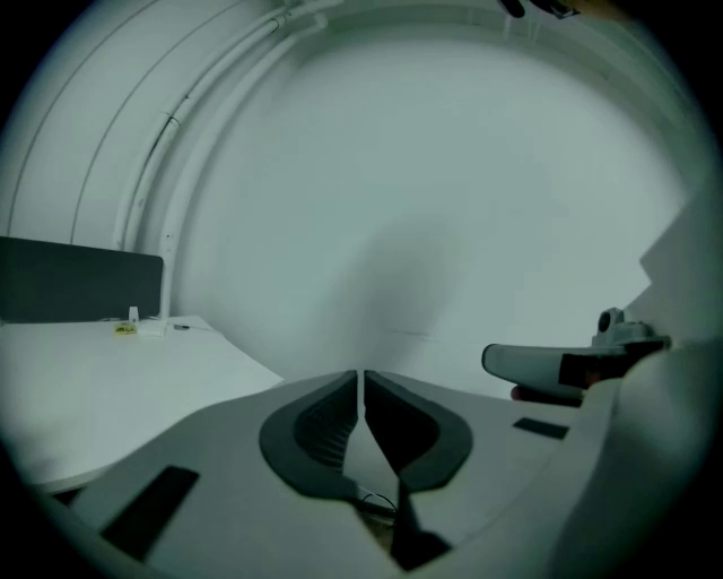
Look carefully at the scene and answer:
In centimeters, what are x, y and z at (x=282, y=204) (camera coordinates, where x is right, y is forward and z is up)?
(-30.6, 58.9, 33.0)

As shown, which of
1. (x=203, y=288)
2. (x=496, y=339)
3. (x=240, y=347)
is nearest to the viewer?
(x=496, y=339)

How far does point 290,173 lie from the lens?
23.10 inches

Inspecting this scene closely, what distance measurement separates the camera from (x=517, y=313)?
0.36 metres

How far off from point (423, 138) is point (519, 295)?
575 mm

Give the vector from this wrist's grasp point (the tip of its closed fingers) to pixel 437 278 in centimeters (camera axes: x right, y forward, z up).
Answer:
(19.7, 32.4, 8.0)

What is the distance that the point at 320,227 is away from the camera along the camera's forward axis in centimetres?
53.7

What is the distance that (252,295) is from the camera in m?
0.62

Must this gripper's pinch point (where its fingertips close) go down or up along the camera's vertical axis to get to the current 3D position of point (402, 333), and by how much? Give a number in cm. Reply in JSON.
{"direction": "down", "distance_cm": 7.1}

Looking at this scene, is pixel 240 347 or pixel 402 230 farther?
pixel 240 347

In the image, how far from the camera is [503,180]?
373 millimetres

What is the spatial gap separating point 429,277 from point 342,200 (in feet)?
1.20

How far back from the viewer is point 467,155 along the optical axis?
40.3 centimetres

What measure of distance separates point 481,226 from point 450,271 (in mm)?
160

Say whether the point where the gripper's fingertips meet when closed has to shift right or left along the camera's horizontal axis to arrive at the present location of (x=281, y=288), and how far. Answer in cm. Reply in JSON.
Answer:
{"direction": "left", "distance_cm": 29.4}

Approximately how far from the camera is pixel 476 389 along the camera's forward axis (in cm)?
39.0

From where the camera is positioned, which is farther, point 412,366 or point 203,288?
point 203,288

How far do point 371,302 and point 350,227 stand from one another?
0.778 feet

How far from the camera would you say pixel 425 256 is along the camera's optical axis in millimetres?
444

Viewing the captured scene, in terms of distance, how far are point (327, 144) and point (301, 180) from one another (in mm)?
183

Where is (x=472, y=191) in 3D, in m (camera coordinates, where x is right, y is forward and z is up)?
(0.323, 0.403, 0.282)

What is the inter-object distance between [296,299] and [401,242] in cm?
38.5

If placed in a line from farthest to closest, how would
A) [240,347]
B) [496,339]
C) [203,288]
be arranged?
1. [203,288]
2. [240,347]
3. [496,339]

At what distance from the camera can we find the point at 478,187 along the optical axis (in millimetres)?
397

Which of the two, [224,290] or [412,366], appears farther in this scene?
[224,290]

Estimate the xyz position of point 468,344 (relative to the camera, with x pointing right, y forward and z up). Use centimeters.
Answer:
(28.9, 40.5, -15.1)

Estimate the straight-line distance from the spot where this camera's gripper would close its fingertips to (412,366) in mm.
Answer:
401
